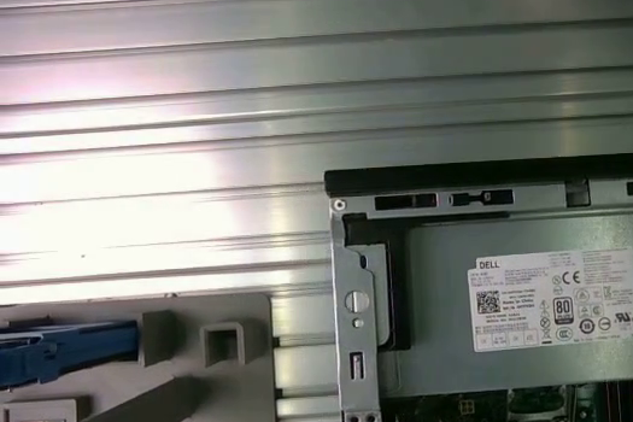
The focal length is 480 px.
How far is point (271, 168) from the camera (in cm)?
37.8
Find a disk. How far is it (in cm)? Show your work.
Pixel: (71, 344)
Endpoints: (67, 325), (70, 372)
Size in the image = sqrt((70 - 67)^2 + (372 - 325)^2) = 47 px
Real size: about 2.6 cm
Depth = focal length * real size / size in the image = 480 * 2.6 / 47 = 26.6 cm
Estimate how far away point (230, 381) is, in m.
0.365
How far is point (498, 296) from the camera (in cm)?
21.6
